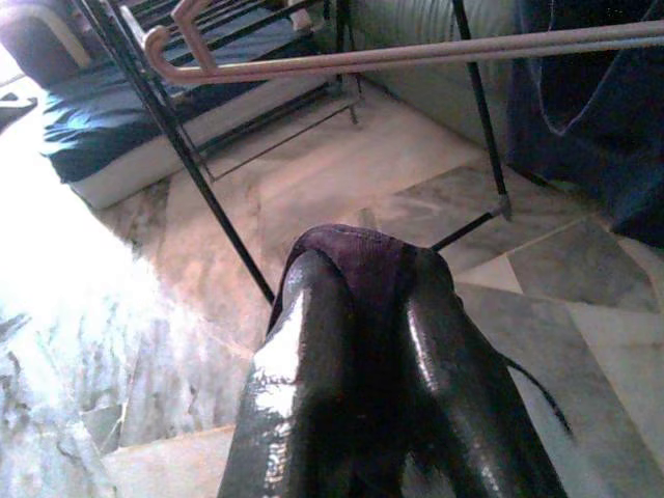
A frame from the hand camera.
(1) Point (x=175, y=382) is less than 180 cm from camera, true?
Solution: yes
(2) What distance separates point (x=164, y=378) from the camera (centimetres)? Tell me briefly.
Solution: Point (x=164, y=378) sits about 82.4 cm away.
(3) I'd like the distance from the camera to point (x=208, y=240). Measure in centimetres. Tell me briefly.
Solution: Its depth is about 102.5 cm.
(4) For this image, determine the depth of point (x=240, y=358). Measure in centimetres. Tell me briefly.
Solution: Its depth is about 81.6 cm.
